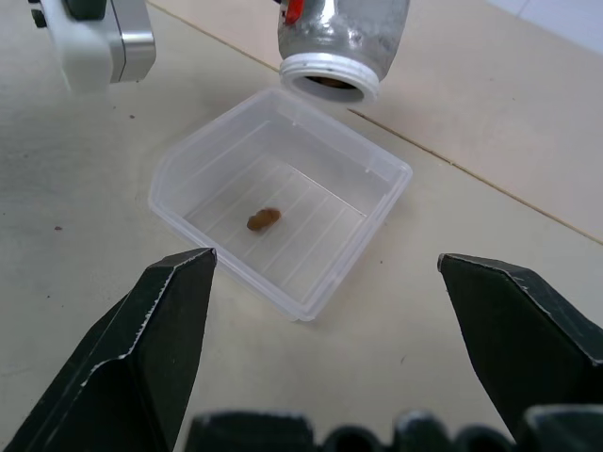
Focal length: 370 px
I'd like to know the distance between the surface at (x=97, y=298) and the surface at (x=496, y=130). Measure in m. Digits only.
0.347

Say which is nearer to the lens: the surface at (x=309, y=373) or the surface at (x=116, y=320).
surface at (x=116, y=320)

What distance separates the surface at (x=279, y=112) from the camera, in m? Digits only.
0.272

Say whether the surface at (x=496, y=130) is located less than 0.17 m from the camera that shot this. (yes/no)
no

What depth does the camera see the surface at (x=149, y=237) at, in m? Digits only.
0.196

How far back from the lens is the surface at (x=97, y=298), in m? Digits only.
0.170

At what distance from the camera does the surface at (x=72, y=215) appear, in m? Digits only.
0.192

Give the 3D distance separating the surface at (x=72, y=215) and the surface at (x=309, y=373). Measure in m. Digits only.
0.146

